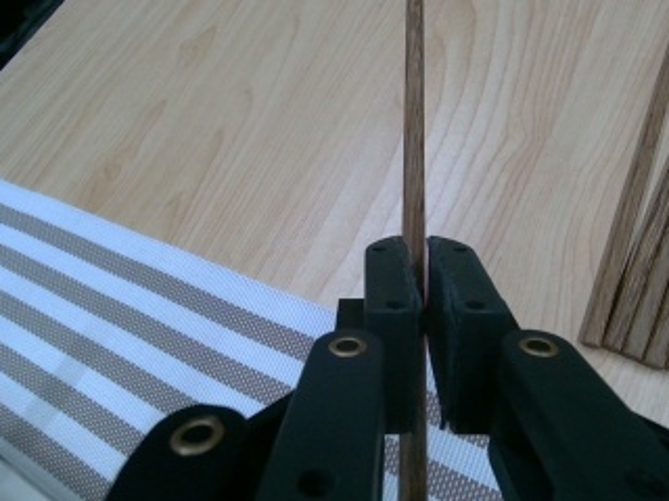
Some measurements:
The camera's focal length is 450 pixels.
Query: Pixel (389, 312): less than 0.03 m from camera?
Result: no
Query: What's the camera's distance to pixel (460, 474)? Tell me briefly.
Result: I'd say 0.162 m.
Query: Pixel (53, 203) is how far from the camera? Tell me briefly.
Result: Looks like 0.291 m.
